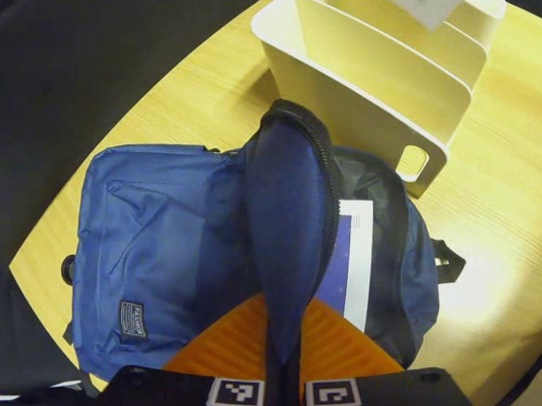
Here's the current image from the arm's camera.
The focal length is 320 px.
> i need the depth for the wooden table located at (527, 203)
That's 0.346 metres.
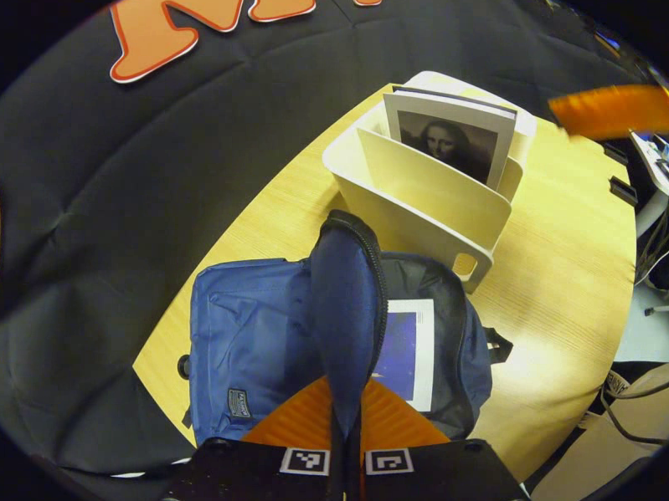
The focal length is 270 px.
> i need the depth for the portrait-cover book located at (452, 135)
That's 0.294 metres.
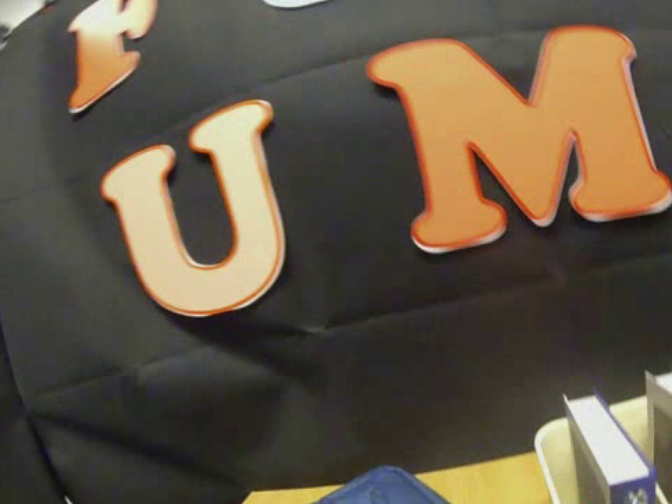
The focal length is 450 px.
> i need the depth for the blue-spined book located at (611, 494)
That's 0.196 metres.
